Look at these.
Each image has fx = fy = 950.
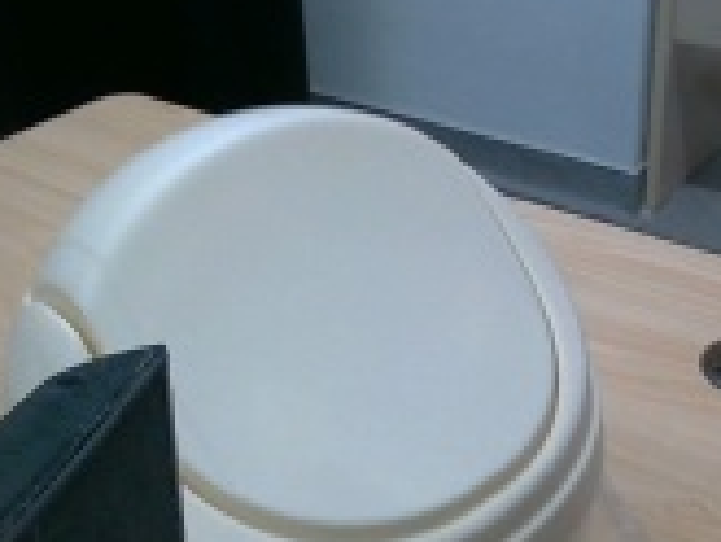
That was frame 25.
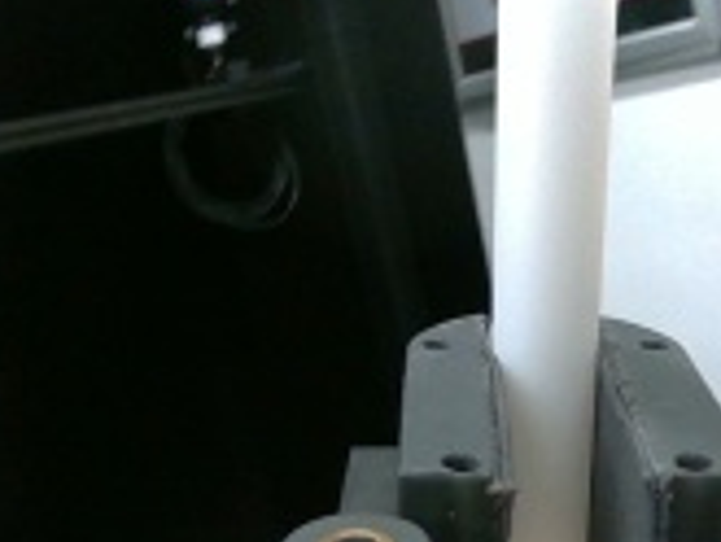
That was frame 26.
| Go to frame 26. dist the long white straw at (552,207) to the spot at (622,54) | 65.2 inches |
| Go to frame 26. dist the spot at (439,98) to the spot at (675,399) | 63.6 inches |
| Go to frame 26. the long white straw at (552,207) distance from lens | 3.7 inches |
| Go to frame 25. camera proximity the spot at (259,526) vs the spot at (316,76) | The spot at (259,526) |
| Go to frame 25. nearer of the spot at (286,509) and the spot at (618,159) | The spot at (286,509) |
